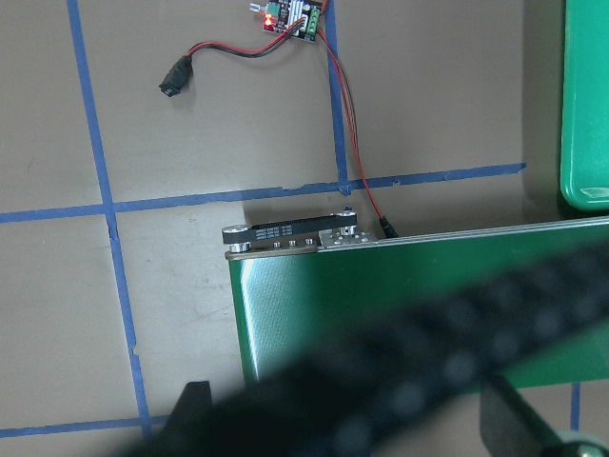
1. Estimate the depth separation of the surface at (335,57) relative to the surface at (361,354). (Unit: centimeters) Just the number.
21.7
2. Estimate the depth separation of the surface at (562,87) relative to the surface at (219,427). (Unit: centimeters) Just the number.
24.6
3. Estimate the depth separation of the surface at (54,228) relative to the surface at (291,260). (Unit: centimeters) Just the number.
6.4
